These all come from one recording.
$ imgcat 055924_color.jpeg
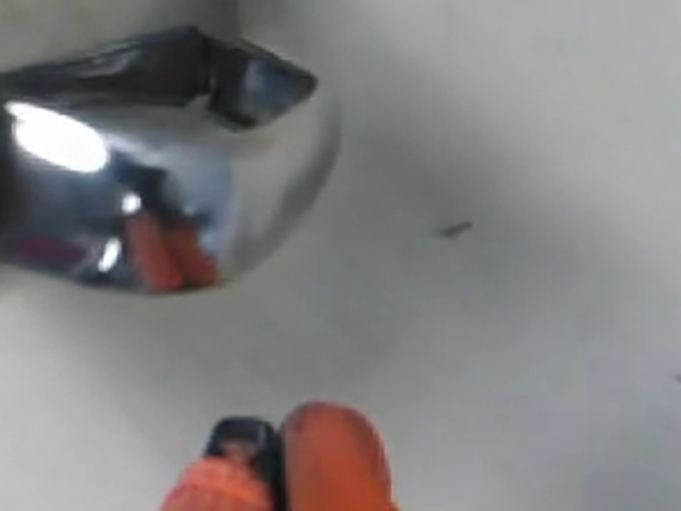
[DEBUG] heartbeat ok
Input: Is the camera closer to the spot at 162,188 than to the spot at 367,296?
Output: Yes
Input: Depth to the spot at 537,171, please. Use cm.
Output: 16.4 centimetres
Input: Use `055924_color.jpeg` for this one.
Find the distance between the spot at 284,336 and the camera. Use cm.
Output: 18.5 centimetres
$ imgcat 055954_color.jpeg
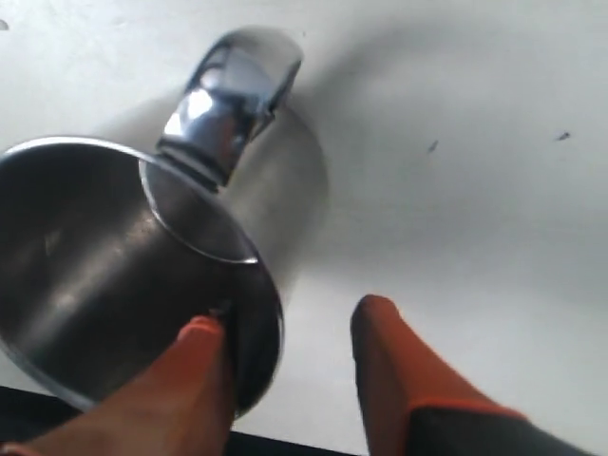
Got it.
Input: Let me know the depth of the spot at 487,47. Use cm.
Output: 14.5 centimetres
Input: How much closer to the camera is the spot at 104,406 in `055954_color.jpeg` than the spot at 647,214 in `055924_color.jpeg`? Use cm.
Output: 9.1 centimetres
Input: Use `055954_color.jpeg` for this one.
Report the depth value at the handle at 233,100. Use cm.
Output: 9.7 centimetres
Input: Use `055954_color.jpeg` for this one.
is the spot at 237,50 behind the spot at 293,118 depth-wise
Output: No
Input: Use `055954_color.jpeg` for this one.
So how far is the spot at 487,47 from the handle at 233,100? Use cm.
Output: 9.0 centimetres
